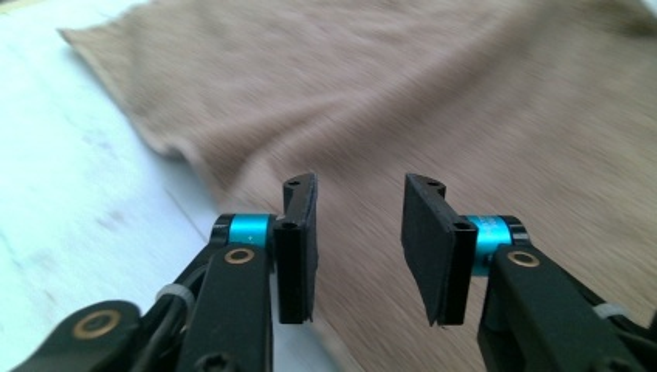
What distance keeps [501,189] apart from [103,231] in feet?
0.673

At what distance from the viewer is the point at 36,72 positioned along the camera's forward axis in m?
0.239

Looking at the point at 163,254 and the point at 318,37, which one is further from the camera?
the point at 318,37

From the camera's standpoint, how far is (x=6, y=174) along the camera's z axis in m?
0.184

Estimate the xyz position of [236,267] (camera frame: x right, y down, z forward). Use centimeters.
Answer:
(-1.8, 1.6, 6.7)

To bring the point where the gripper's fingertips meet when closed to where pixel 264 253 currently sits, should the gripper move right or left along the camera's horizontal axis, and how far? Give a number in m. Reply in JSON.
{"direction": "left", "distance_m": 0.023}

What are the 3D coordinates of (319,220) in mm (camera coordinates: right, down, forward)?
(-4, 17, 168)

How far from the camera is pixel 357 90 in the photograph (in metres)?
0.229

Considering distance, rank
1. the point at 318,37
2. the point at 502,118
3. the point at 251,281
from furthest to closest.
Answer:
the point at 318,37 → the point at 502,118 → the point at 251,281

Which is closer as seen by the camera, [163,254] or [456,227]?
[456,227]

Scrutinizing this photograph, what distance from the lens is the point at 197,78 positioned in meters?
0.235

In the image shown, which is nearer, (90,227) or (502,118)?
(90,227)

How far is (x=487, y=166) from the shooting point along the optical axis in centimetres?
19.0

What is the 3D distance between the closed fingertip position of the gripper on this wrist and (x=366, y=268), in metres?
0.051

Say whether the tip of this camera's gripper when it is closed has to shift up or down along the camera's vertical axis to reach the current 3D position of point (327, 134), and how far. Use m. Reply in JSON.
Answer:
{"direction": "up", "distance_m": 0.039}

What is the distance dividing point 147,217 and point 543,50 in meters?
0.299

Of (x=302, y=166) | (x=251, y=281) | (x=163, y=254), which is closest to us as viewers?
(x=251, y=281)

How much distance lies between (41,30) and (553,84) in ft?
1.310

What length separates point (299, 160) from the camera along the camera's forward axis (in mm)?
190

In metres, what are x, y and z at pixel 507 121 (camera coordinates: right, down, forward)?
(0.113, -0.041, 0.212)

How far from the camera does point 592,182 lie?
0.605 feet

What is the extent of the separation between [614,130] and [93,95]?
337 millimetres

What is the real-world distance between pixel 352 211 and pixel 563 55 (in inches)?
8.64

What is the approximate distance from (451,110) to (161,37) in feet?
0.752

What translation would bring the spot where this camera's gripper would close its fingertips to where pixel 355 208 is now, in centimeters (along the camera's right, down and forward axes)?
(0.4, 0.4, 5.9)

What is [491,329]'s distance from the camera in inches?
2.83

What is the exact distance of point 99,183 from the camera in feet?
0.592
